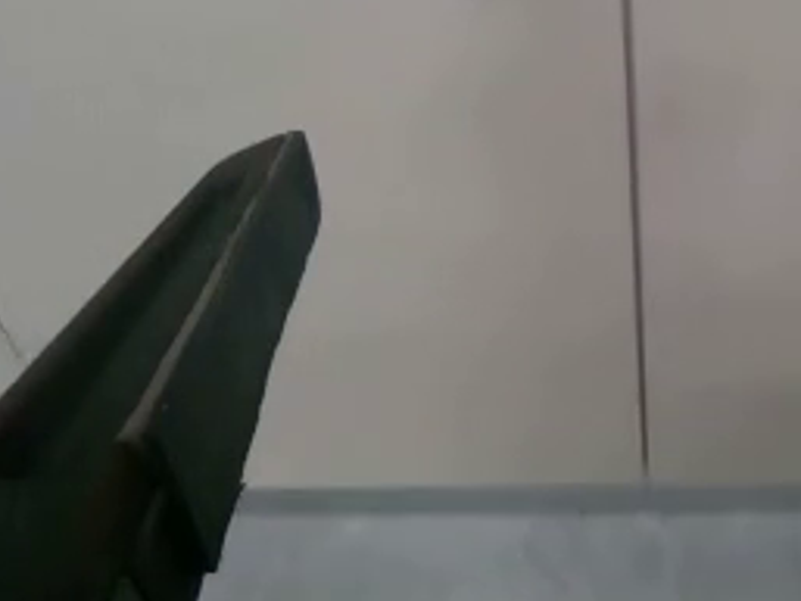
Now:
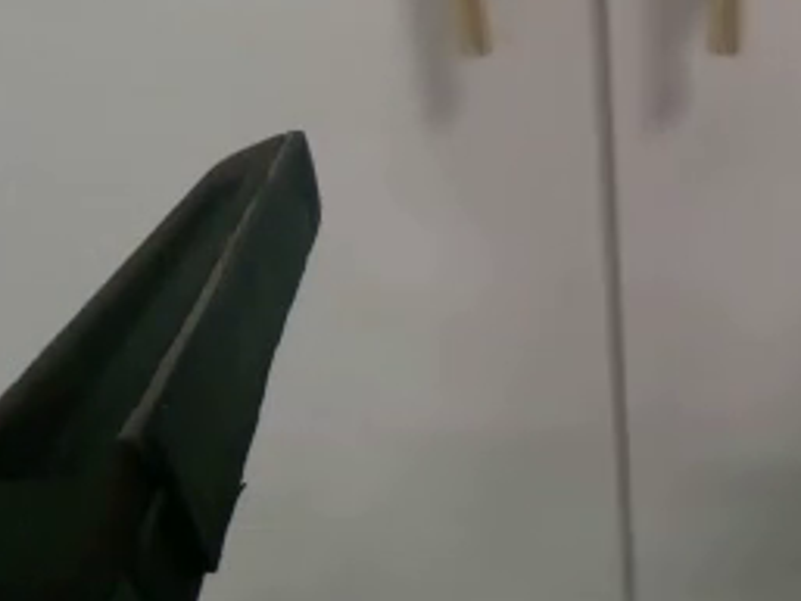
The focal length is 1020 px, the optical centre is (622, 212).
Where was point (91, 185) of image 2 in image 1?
[216, 33]
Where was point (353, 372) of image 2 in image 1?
[416, 206]
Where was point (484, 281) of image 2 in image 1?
[526, 120]
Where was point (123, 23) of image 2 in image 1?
out of view
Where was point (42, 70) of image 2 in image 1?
out of view
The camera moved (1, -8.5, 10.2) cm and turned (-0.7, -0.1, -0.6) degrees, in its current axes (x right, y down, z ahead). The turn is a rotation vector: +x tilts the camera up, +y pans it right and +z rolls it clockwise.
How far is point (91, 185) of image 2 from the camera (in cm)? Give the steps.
In image 1: (216, 33)
Lens distortion: small
With the camera's turn undone = (216, 33) rotated by (0.7, 0.1, 0.6) degrees = (219, 16)
Parallax in y = 16 − 185 = -169 px
Pixels from centre = 16 − 212 = -196 px
Depth = (focal length × move down − pixels from centre × move ahead) / parallax = (1020 × (-8.5) − (-196) × 10.2) / (-169) = (-8670 − (-1999.2)) / (-169) = -6670.8 / (-169) = 39.5 cm
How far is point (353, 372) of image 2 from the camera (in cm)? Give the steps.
In image 1: (416, 206)
Lens distortion: small
With the camera's turn undone = (416, 206) rotated by (0.7, 0.1, 0.6) degrees = (418, 191)
Parallax in y = 191 − 372 = -181 px
Pixels from centre = 191 − 212 = -21 px
Depth = (focal length × move down − pixels from centre × move ahead) / parallax = (1020 × (-8.5) − (-21) × 10.2) / (-181) = (-8670 − (-214.2)) / (-181) = -8455.8 / (-181) = 46.7 cm
